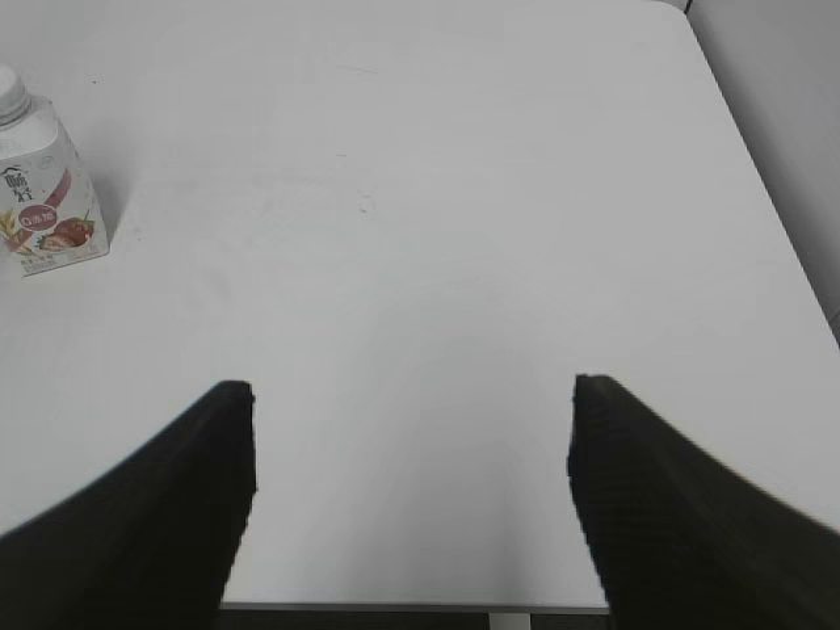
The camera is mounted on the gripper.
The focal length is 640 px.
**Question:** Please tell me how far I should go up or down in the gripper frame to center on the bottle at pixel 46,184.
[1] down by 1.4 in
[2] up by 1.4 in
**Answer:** 1

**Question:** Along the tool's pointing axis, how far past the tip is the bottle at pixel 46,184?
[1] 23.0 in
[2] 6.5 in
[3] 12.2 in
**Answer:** 3

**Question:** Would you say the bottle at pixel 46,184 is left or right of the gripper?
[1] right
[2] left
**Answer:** 2

